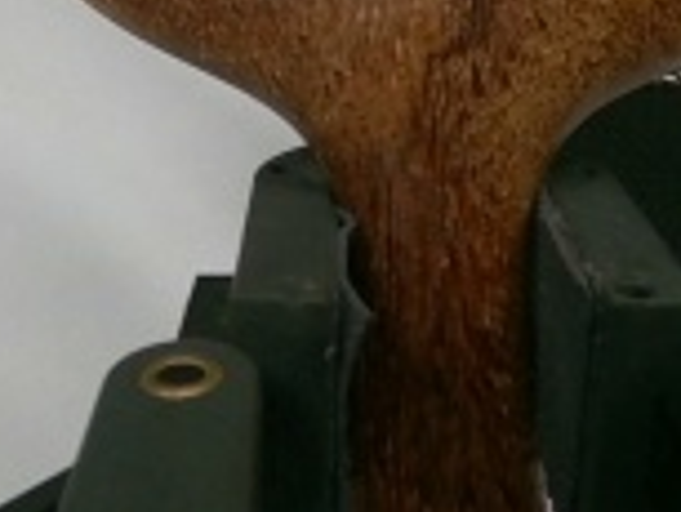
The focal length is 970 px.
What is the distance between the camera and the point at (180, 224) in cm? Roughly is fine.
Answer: 25 cm
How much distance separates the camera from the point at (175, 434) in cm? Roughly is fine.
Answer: 6 cm
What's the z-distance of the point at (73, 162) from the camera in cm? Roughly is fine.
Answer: 26 cm
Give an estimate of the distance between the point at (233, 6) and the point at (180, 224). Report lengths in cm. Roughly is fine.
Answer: 17 cm
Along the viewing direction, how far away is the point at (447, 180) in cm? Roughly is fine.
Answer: 7 cm
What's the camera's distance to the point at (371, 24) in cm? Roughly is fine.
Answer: 7 cm
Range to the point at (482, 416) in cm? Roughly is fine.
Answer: 8 cm
